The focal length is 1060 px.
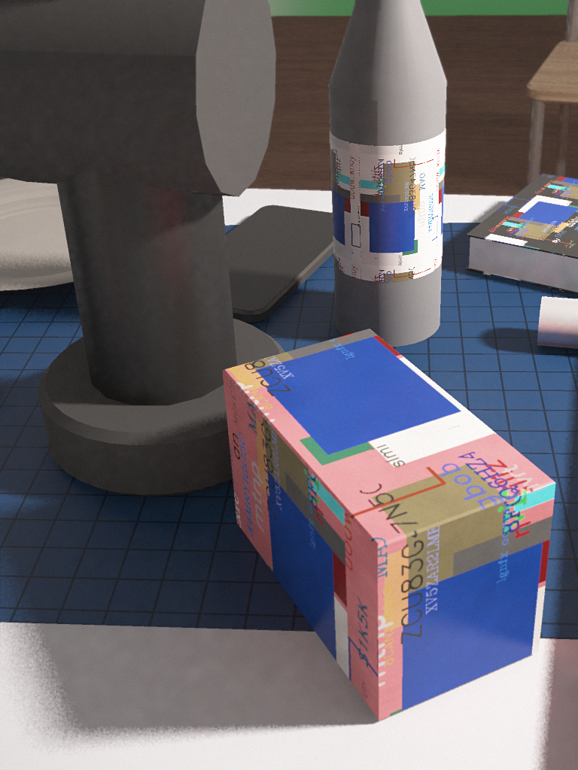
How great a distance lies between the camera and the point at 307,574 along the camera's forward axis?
1.284ft

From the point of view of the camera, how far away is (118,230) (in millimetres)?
436

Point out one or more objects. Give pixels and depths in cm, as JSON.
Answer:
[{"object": "box", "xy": [389, 516], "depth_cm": 33.5}]

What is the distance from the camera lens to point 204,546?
1.471 ft

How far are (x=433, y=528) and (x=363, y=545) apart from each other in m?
0.02

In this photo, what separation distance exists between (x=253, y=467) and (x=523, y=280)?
29.4 cm

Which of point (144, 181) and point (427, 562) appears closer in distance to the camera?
point (427, 562)

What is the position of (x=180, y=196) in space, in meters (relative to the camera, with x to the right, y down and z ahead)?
(-0.045, -0.077, 0.434)

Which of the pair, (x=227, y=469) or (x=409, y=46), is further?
(x=409, y=46)

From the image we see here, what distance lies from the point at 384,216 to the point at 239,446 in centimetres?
17.8

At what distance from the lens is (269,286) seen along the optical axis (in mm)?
640

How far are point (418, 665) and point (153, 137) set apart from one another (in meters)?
0.21

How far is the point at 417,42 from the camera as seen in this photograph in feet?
1.68

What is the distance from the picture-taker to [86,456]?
47.4 cm

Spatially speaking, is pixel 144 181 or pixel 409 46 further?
pixel 409 46

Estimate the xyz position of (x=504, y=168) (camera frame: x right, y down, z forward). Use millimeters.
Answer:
(631, -636, 3094)

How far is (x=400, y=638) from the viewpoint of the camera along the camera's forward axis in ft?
1.14

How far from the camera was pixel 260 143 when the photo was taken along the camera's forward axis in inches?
17.94
